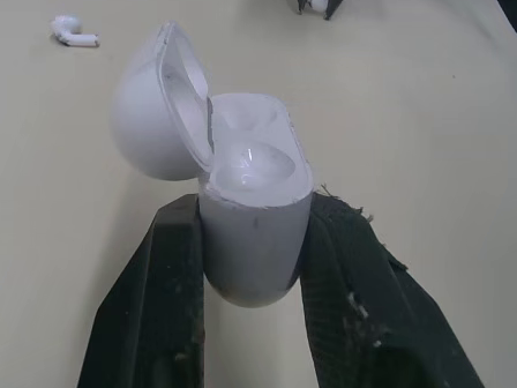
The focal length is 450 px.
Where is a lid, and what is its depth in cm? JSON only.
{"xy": [162, 110], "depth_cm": 7.4}
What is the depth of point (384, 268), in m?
0.068
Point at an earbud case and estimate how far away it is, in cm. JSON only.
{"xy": [231, 141], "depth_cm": 8.5}
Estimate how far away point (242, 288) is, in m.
0.084
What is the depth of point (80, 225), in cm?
16.9
